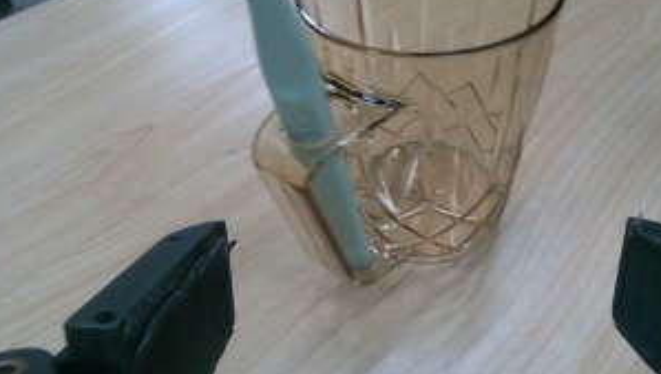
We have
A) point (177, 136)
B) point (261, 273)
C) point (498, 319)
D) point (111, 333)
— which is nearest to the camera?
point (111, 333)

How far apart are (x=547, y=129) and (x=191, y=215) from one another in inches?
6.89

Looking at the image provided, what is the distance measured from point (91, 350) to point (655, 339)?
0.092m

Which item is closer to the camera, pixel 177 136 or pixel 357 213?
pixel 357 213

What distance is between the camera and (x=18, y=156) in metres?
0.269

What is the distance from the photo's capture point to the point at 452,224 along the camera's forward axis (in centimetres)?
17.2

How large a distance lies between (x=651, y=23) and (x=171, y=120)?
283 mm

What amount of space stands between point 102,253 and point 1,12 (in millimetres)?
1759

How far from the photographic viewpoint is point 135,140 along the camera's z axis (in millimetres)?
265

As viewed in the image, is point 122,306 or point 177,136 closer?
point 122,306

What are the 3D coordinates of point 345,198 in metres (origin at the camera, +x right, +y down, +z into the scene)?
(0.005, 0.003, 0.136)

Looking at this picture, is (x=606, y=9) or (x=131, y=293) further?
(x=606, y=9)

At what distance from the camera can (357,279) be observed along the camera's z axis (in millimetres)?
179

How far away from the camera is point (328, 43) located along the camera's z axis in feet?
0.410

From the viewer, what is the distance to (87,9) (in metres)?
0.366

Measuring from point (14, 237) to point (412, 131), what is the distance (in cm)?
19.7

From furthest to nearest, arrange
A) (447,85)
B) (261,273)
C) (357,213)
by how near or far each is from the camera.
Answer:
(261,273)
(357,213)
(447,85)

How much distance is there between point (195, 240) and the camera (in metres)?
0.088

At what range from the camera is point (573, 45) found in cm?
26.9

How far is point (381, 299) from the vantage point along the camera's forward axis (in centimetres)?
18.3

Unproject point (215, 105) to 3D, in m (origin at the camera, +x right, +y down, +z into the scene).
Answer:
(-0.063, -0.045, 0.276)

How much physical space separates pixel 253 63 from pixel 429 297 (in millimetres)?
186

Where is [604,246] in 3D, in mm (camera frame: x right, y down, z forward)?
(111, 24, 183)
